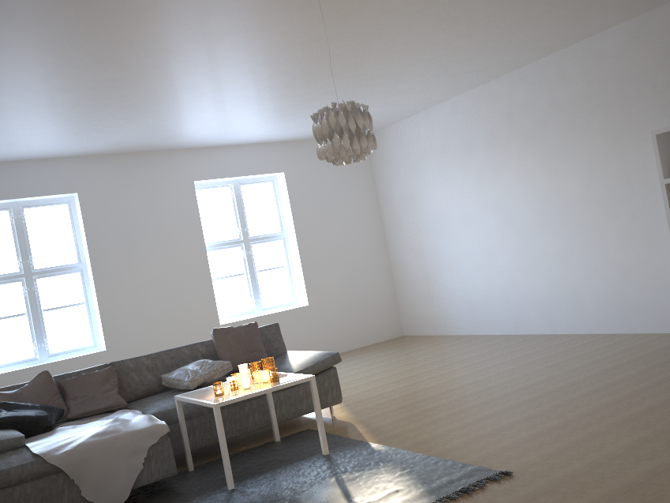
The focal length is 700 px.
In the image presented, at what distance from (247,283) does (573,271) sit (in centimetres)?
391

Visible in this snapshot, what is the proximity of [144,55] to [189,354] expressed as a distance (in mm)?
2335

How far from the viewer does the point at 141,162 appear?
314 inches

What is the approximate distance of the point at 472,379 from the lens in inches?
229

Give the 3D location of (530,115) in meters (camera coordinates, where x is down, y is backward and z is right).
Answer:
(-1.40, -7.13, 2.01)

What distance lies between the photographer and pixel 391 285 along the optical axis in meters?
9.56

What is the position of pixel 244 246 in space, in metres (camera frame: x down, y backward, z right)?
(-0.06, -8.73, -1.12)

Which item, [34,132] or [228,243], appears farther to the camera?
[228,243]

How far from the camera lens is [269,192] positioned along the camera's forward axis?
905 centimetres

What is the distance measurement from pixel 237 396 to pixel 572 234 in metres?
4.17

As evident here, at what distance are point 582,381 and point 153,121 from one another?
4.43 meters

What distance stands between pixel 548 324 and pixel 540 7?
343cm

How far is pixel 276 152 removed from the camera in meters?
8.87

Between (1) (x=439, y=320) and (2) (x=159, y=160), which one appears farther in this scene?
(1) (x=439, y=320)

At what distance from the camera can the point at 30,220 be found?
24.8 ft

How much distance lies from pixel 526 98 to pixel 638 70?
4.23 feet

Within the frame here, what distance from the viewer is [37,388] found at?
497 centimetres

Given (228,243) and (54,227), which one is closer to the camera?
(54,227)

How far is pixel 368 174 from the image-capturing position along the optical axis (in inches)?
376

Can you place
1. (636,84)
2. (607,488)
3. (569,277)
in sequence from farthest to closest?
(569,277) → (636,84) → (607,488)

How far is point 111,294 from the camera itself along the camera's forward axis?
7655 mm

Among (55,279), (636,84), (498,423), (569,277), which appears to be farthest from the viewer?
(55,279)

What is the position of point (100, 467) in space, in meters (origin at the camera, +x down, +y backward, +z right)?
(1.22, -4.00, -1.32)
